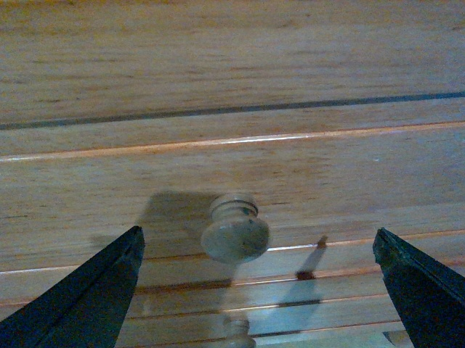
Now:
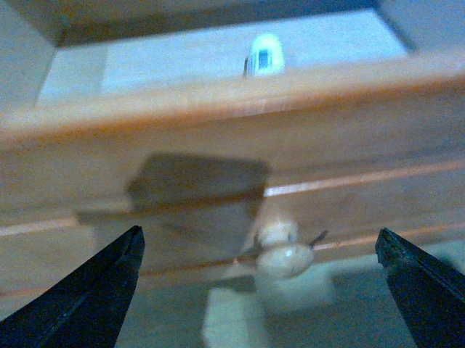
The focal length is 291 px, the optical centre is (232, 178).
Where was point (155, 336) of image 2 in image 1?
out of view
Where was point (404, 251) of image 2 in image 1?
on the gripper
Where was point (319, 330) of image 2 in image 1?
out of view
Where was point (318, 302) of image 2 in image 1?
out of view
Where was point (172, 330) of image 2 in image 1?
out of view
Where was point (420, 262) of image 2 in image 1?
on the gripper
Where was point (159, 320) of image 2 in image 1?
out of view
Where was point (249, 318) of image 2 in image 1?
out of view
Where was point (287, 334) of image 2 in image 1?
out of view
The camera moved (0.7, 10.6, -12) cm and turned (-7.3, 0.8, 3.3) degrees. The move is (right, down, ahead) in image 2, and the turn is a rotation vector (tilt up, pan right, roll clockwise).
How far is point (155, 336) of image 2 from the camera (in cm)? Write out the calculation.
Match in image 1: out of view, so can't triangulate
Depth ≈ 37.7 cm
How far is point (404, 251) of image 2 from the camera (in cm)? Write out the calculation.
Match in image 1: it moves with the camera, so can't triangulate
Depth ≈ 8.7 cm
